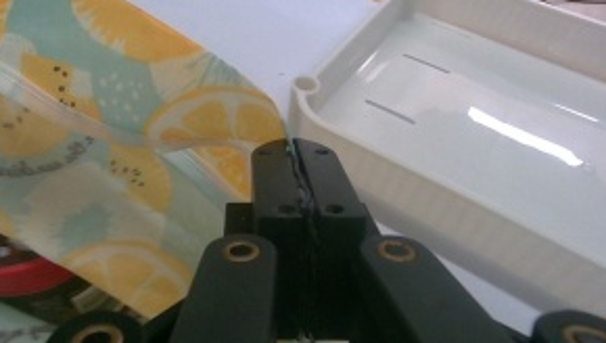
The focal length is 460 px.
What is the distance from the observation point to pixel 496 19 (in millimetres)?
357

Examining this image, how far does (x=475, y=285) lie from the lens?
0.235 meters

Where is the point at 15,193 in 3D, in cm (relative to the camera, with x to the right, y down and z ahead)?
(-9.3, 0.7, 13.7)

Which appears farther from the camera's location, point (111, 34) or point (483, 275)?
point (483, 275)

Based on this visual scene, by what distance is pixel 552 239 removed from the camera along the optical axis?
21.1 cm

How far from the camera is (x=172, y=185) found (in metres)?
0.144

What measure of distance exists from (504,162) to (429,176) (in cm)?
9.0

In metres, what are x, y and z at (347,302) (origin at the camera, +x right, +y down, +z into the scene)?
(0.007, 0.022, 0.080)

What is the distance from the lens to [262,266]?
0.219 ft

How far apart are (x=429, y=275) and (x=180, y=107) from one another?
0.289 ft

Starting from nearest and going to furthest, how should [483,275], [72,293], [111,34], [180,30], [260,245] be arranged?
[260,245] < [111,34] < [72,293] < [483,275] < [180,30]

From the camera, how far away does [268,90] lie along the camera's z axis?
30.7cm

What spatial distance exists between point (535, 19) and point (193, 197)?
308 millimetres

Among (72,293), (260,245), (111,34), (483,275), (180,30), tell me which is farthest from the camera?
(180,30)

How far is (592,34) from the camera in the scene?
1.090ft

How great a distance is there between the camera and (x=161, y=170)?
0.144 metres

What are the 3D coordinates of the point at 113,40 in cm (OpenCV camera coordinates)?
(-5.7, -3.9, 12.9)

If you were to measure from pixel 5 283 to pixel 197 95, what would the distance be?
0.281ft

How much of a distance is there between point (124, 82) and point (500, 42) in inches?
12.60

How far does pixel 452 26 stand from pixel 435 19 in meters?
0.014

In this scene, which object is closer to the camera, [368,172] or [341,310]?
[341,310]

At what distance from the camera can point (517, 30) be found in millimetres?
354

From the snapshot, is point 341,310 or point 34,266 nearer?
point 341,310
